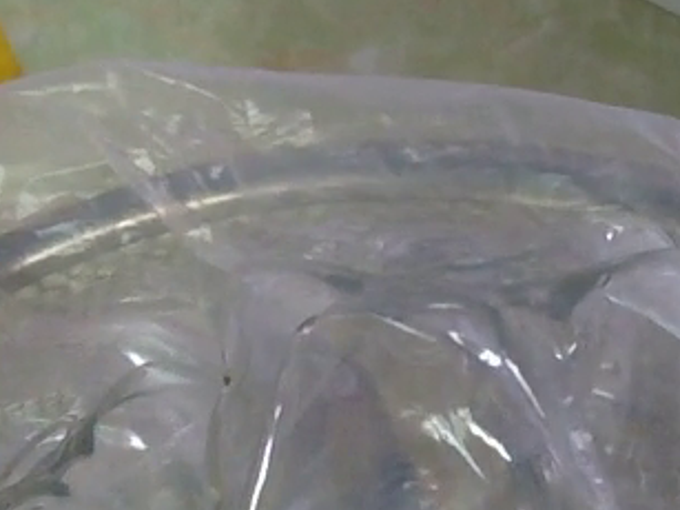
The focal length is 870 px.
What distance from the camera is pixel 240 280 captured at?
0.406ft

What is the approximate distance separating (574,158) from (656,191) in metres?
0.011

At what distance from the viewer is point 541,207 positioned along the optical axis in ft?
0.344

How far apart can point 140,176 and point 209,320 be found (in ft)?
0.084

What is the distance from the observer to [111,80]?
0.111 m

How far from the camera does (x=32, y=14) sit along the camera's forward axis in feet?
1.512

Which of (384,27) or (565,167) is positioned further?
(384,27)

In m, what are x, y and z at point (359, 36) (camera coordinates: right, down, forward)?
(0.011, -0.100, 0.415)

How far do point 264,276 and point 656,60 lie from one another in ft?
1.015

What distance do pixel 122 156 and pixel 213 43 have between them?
1.094 feet

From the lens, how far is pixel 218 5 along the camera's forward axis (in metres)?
0.436

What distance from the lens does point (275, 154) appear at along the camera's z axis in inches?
4.36

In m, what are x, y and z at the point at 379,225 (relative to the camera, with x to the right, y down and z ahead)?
(0.005, -0.004, 0.113)

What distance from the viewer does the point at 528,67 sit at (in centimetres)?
39.2

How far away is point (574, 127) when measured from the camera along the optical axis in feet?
0.329

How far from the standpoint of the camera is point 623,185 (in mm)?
101

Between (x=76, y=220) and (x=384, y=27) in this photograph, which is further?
(x=384, y=27)

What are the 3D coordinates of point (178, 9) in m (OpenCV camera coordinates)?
(-0.074, -0.115, 0.441)

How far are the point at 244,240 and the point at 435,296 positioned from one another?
0.086 feet

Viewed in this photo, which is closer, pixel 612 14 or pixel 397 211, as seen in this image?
pixel 397 211
